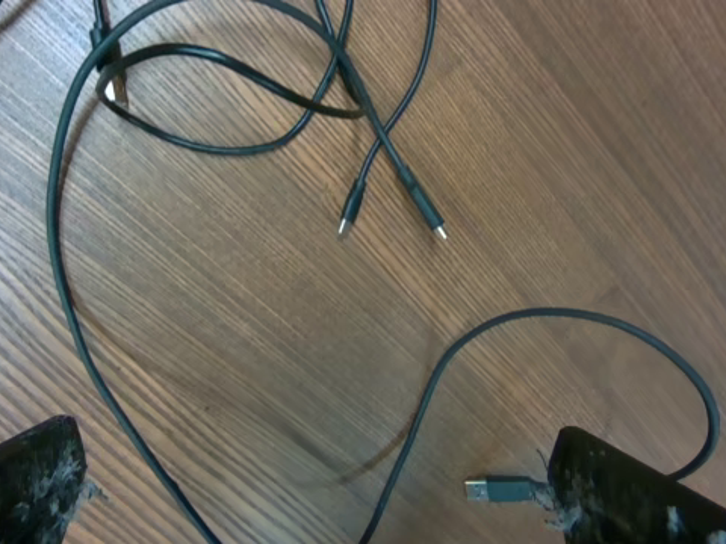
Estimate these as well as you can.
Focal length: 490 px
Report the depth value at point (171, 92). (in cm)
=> 21.5
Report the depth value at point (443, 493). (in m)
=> 0.300
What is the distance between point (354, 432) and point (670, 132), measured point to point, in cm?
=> 25.4
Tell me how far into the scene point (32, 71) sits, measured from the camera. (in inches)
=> 7.8
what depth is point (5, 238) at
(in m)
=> 0.205
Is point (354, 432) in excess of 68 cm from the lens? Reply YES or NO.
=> NO
